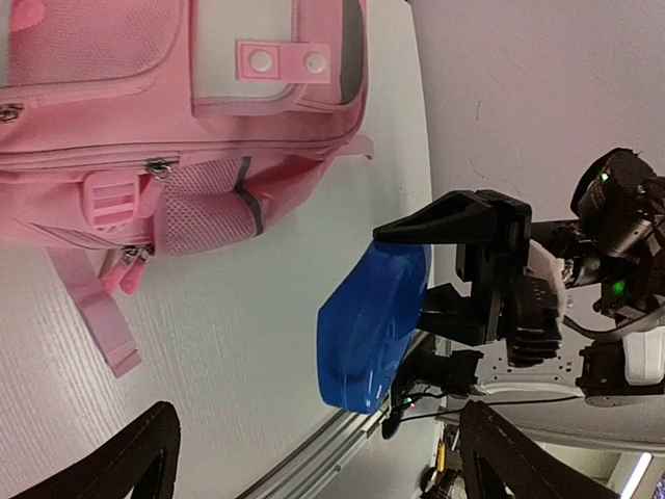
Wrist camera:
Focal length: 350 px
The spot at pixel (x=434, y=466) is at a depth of 91 cm.
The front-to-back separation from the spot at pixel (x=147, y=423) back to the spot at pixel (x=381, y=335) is 9 cm.
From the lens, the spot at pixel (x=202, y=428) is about 29 cm away.
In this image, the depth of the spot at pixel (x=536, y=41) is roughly 55 cm.
